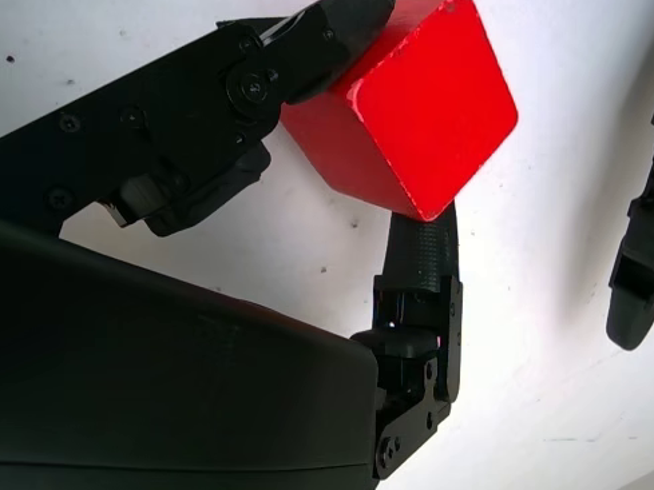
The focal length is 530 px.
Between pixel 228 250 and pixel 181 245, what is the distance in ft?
0.063

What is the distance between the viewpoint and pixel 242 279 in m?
0.224

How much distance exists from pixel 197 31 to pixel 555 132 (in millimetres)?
178

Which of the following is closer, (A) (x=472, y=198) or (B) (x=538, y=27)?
(B) (x=538, y=27)

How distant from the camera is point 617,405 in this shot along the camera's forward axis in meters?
0.513

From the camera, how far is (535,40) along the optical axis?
0.213 meters

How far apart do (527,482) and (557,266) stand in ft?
1.035

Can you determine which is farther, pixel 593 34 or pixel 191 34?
pixel 593 34

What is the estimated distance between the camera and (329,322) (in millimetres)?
264

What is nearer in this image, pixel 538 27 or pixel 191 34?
pixel 191 34

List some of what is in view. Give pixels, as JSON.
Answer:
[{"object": "red block", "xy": [420, 110]}]

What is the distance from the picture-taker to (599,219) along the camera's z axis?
313 mm

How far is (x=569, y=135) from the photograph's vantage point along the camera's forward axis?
256 mm

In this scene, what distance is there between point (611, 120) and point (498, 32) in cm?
10.1

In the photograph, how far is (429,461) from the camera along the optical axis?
0.411 metres

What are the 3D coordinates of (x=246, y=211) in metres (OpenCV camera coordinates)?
(-0.031, -0.013, 0.204)

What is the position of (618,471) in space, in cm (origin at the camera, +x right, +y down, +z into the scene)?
(36.4, 28.4, 66.2)

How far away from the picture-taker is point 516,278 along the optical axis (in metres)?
0.311
